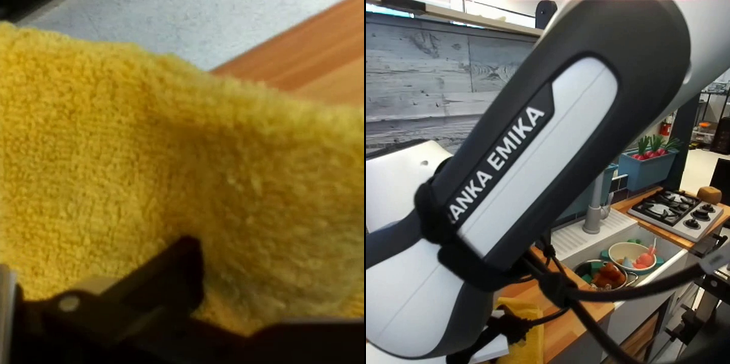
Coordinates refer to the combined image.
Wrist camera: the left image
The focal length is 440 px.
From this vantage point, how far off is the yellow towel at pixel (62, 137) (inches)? Around 5.5 in.
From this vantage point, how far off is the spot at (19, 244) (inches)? Around 6.0 in.
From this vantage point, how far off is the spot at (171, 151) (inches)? Around 5.2 in.
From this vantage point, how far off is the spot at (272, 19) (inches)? Around 27.1 in.
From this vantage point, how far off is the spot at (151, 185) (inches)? Around 5.4 in.
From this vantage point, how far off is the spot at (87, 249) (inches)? Around 5.8 in.
